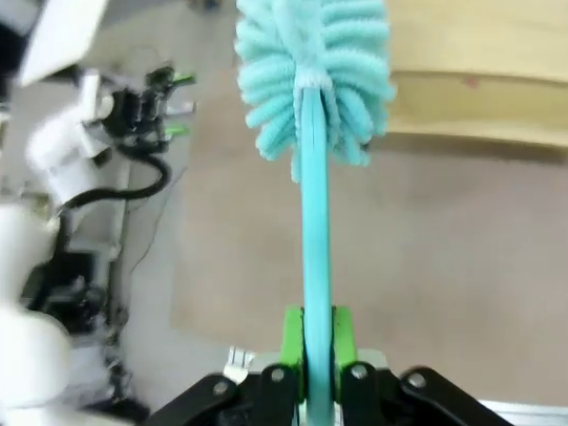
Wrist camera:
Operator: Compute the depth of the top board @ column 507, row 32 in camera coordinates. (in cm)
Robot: Estimated at 26.1 centimeters.
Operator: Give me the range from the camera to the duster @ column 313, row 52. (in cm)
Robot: Maybe 12.9 centimeters.
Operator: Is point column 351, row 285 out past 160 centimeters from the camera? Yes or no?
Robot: no
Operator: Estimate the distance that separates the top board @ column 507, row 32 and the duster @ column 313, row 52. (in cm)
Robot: ~24.3 centimeters
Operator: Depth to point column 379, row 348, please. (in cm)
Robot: Point column 379, row 348 sits about 61.8 centimeters away.
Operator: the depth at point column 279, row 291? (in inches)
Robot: I'd say 28.7 inches.
